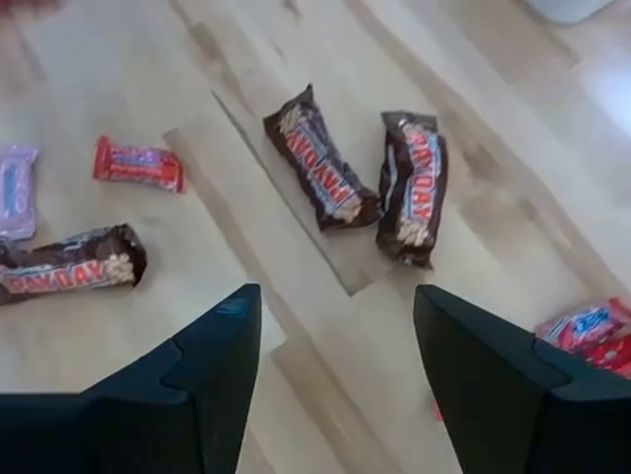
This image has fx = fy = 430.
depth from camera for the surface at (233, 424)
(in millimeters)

77

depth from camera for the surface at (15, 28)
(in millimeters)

297

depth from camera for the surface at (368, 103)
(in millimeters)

287

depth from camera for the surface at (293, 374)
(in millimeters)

239

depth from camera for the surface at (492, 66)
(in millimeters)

297

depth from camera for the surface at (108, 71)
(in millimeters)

289

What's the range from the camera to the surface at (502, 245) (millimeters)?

262

